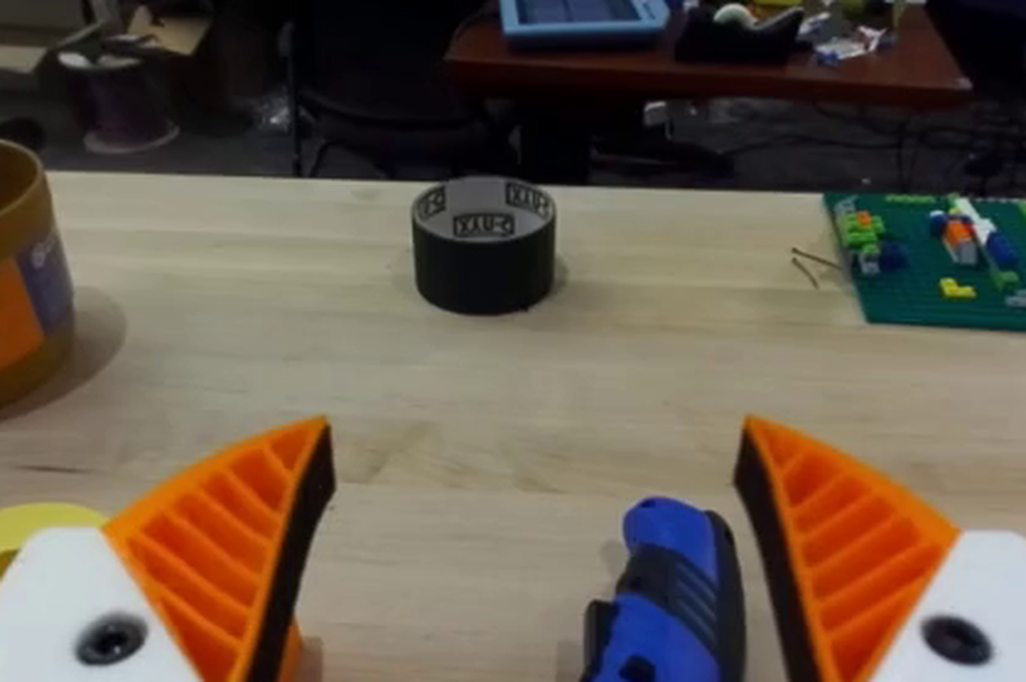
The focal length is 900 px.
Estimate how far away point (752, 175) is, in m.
2.707
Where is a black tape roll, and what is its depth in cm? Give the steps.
Pixel: (484, 219)
Edge pixels: (413, 245), (553, 245)
Apparent span = 553 − 413 = 140 px
True span ≈ 8.0 cm
Distance from the camera = focal length × true span ÷ apparent span = 900 × 8.0 ÷ 140 = 51.4 cm
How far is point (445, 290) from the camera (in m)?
0.520
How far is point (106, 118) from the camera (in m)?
2.878
